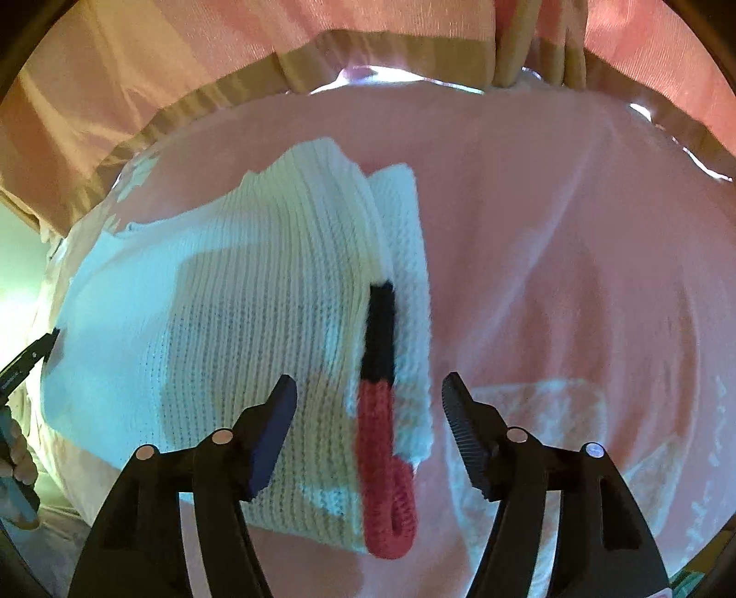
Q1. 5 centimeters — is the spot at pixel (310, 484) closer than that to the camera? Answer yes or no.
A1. no

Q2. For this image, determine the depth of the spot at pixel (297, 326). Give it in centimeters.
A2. It's 14.0 centimeters away.

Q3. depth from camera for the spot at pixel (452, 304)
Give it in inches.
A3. That's 6.0 inches.

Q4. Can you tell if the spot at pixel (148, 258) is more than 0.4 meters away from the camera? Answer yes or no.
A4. no

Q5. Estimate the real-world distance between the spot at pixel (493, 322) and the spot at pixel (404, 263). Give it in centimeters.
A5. 5.9 centimeters or so.

